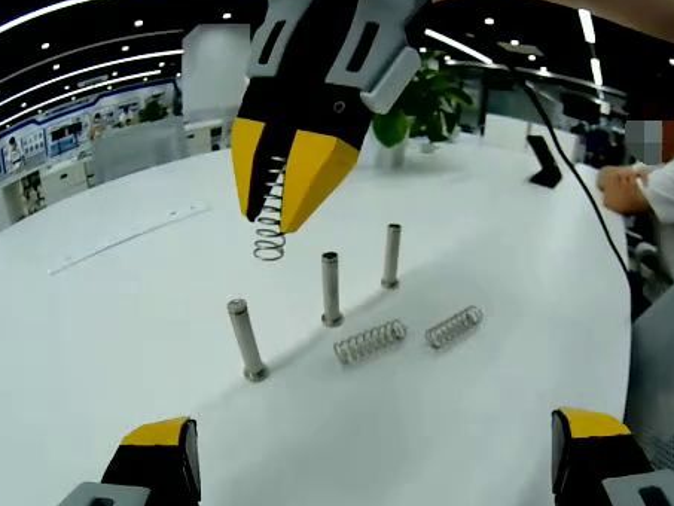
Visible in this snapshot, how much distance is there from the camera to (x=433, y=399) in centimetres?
17.6

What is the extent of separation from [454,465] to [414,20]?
220 millimetres

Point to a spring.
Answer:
(270, 232)

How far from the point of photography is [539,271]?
0.311 meters

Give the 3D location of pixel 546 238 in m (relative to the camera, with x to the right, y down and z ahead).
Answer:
(0.308, -0.026, 0.394)

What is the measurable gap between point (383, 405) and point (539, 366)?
124mm

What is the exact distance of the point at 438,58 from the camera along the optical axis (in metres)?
0.596

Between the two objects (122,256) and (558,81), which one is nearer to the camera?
(122,256)

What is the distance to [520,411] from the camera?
0.159m

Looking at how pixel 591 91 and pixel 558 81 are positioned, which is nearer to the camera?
pixel 591 91

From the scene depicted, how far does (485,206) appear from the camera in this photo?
0.507 metres

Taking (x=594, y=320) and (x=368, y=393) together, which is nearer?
(x=368, y=393)

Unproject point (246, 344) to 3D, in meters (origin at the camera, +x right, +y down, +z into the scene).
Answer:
(-0.055, 0.054, 0.179)

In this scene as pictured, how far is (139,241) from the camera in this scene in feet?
1.289

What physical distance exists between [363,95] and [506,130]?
1454 millimetres

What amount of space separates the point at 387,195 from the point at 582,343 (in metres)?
0.391

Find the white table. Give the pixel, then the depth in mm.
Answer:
[476, 418], 159 mm

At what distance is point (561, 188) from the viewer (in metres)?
0.703

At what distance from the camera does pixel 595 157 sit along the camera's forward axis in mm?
3347
